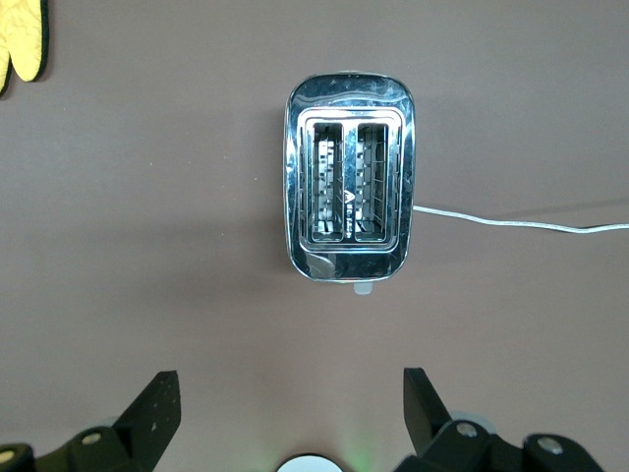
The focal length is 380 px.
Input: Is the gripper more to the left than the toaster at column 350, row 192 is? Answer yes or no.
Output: Yes
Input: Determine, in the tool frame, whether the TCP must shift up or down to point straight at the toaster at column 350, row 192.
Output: Up
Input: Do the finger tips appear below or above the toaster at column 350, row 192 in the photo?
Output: Below
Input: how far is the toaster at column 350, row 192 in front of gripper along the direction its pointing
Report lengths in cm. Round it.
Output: Approximately 30 cm
